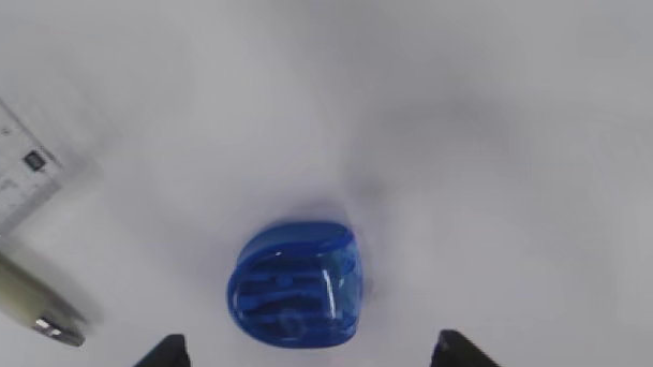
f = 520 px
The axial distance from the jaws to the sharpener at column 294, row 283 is 4 cm.
